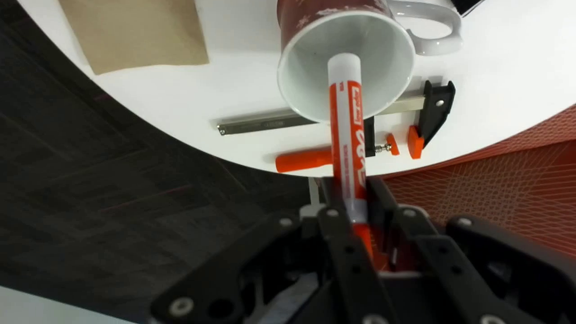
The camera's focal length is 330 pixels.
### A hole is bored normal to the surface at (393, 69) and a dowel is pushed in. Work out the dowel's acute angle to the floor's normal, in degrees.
81

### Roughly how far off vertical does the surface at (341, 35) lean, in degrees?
78

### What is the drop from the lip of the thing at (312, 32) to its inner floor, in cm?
8.8

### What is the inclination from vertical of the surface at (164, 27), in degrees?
88

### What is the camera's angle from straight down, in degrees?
52

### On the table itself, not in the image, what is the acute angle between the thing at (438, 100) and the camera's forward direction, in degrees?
6

